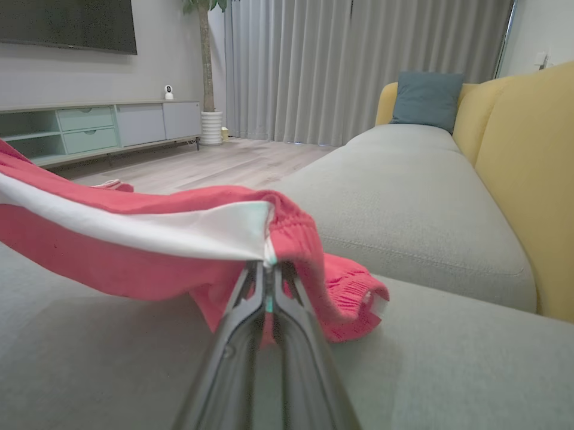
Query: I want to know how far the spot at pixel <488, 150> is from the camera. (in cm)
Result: 110.4 centimeters.
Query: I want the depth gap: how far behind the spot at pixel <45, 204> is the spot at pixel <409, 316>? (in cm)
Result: 13.4 centimeters.
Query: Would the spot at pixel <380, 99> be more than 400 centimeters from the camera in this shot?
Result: Nope.
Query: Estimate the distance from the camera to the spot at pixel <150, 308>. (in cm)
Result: 25.5 centimeters.
